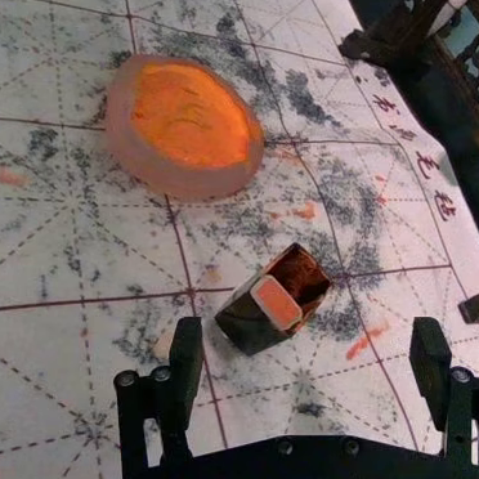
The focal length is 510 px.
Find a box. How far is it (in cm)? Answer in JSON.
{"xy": [268, 308], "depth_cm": 18.8}
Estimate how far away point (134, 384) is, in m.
0.13
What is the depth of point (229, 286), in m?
0.25
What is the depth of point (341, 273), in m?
0.30
